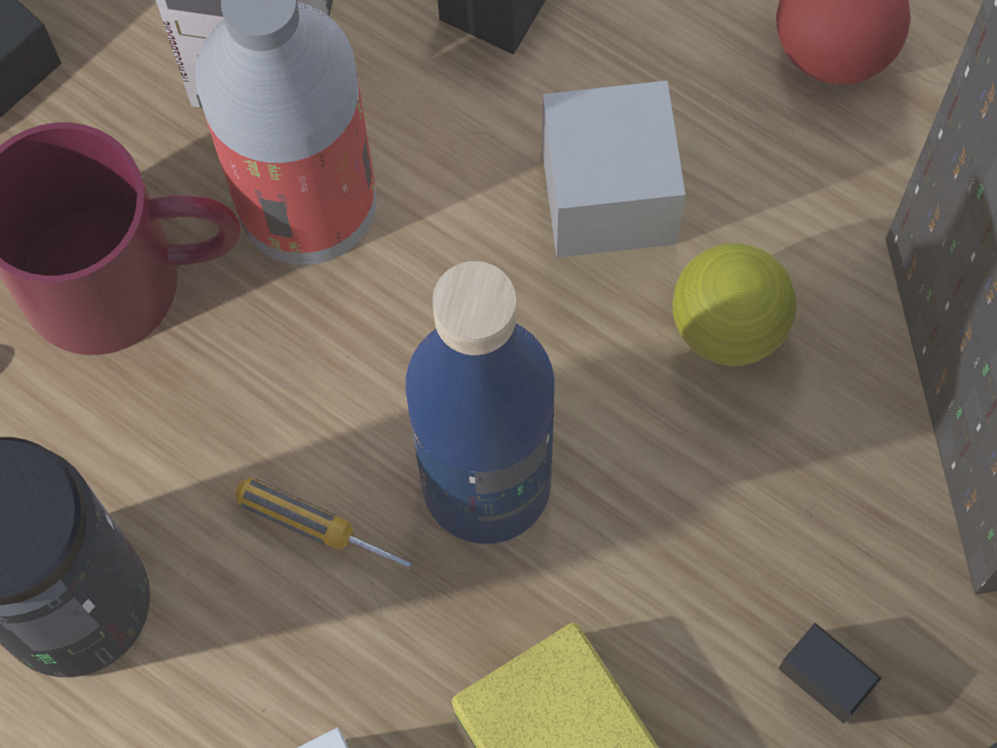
Prompt: What's the length of the vector from the screwdriver at pixel 305,518 to the mug at pixel 80,224 (cm)? Format: JSON
Response: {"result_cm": 18.9}

Prompt: Range to the screwdriver at pixel 305,518 (cm)? Format: JSON
Response: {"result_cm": 95.2}

Prompt: What's the range from the camera to the block at pixel 830,673 (cm)? Format: JSON
Response: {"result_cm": 91.6}

Prompt: Check: the bottle at pixel 288,128 nearer than 60 centimetres to camera? Format: JSON
Response: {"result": false}

Prompt: Which of the two, the mug at pixel 80,224 or the point at 303,71, is further from the camera? Format: JSON
Response: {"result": "mug at pixel 80,224"}

Prompt: For this image, is the point at 970,443 less than 41 centimetres away from the camera? Format: JSON
Response: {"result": false}

